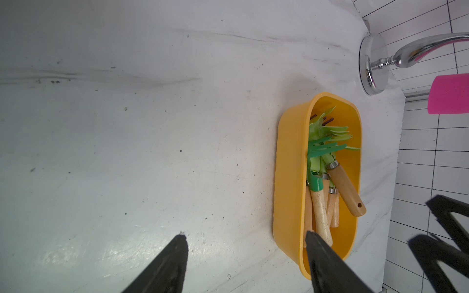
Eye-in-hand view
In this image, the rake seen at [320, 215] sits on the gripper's right.
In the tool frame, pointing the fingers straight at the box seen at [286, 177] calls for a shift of 6.7 centimeters right and 5.7 centimeters down.
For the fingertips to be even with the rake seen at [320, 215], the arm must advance 12.0 centimeters.
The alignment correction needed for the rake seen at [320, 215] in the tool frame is 12.4 centimeters right and 11.7 centimeters down.
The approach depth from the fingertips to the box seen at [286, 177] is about 13.2 centimeters.
